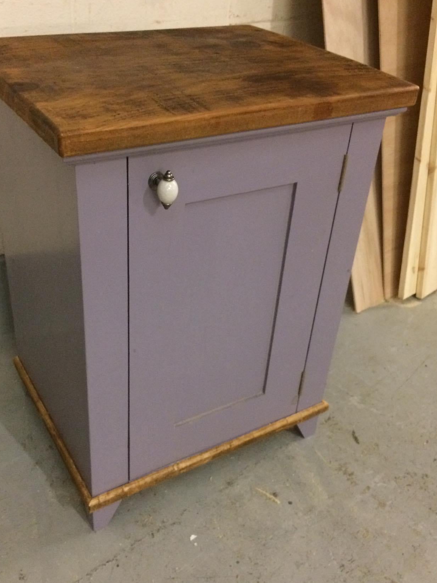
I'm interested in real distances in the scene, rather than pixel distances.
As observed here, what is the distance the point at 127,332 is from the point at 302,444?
64 centimetres

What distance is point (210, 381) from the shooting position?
1157mm

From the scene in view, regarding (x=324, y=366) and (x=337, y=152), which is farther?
(x=324, y=366)

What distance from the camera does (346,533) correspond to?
1224mm

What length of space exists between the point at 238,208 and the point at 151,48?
0.38 m

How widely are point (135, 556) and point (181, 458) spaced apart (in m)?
0.20

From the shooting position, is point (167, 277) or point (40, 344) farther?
point (40, 344)

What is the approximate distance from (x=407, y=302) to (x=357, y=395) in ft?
1.68

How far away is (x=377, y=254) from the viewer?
1865 mm

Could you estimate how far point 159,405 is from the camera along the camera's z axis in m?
1.10

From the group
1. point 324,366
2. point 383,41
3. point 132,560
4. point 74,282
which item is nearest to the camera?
point 74,282

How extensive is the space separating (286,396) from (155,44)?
768mm

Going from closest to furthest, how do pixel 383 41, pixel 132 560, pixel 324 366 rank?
pixel 132 560 < pixel 324 366 < pixel 383 41

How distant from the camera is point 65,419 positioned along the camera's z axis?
1.18 meters

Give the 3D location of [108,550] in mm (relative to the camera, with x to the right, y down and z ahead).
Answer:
(-209, 493, 1144)

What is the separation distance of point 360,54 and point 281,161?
2.63 ft

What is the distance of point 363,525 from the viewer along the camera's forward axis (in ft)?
4.08

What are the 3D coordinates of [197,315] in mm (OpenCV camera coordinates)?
(-36, 42, 1047)

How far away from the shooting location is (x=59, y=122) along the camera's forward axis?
748 mm

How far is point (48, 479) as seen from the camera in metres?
1.26

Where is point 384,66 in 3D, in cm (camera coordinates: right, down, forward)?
(44, -59, 160)

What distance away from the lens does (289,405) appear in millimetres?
1338

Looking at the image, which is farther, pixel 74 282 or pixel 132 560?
pixel 132 560
